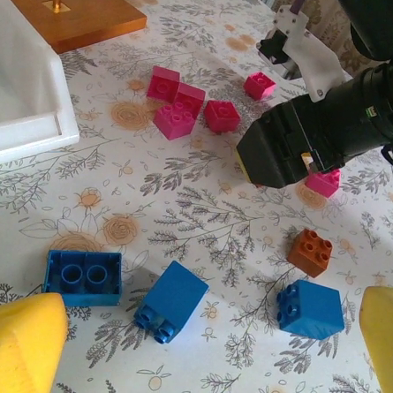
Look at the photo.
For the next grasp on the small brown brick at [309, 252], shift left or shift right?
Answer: Right.
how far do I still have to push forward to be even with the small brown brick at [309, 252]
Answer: 18.1 centimeters.
